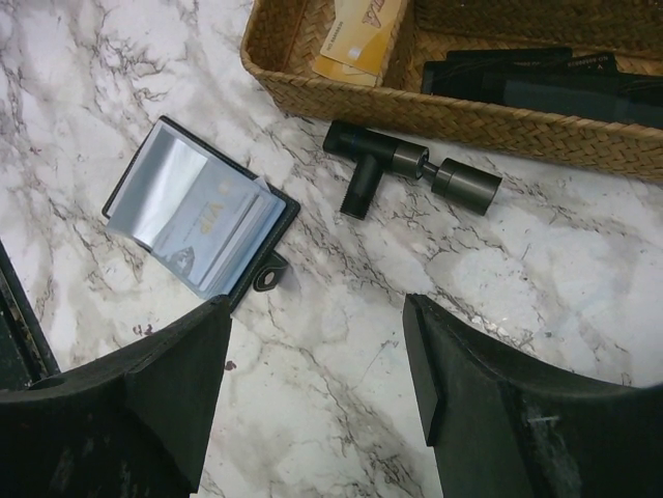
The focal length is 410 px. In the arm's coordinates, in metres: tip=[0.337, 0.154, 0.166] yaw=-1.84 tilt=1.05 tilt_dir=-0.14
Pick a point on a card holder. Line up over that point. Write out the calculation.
Card holder: pixel (263, 274)
Going straight down, the gripper lands at: (373, 312)
Gap right in the image ≈ -0.076 m
Gap up in the image ≈ 0.029 m
Image right, in the arm's axes = (cos(yaw), sin(yaw)) = (cos(-1.84), sin(-1.84)) = (-0.266, -0.964)
Image up, in the arm's axes = (-sin(yaw), cos(yaw)) = (0.964, -0.266)
Move = gap right × image right + gap up × image up = -0.076 × (-0.266, -0.964) + 0.029 × (0.964, -0.266) = (0.048, 0.066) m
Goal = tip + move = (0.337, 0.154) + (0.048, 0.066) = (0.385, 0.220) m
Length of the move = √(0.048² + 0.066²) = 0.082 m
Lined up to begin with (within 0.02 m)? 0.082 ≥ 0.02, so no
